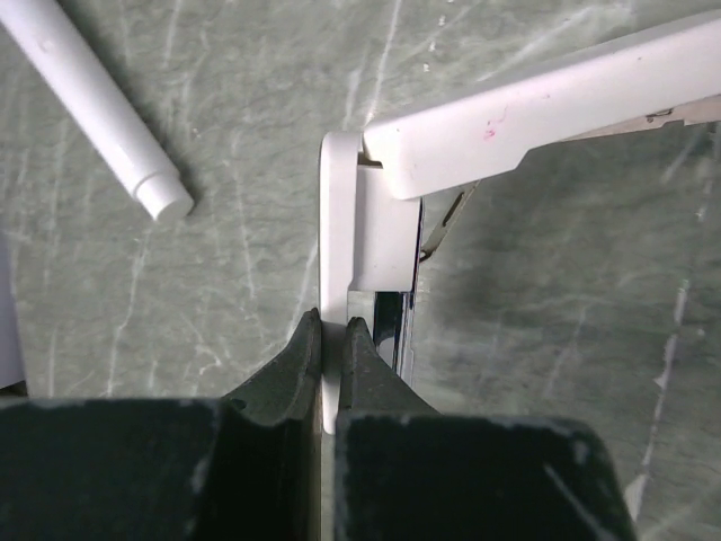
What is the depth value of the surface at (606, 268) (cm)?
17.8

camera to the surface at (154, 281) distance pls
Measure in cm.
31.0

What is the distance between the camera and the surface at (296, 351) (cm)?
10.8

In this picture, how far from the camera is the surface at (678, 367) (cm)?
17.3

Guess how far the surface at (675, 233) is from the lens. Measure in cm.
16.5

For the log: distance between the surface at (154, 134) and the surface at (606, 268) (cm)?
26.9

What distance is the surface at (154, 134) from the camera at (cm)?
28.2

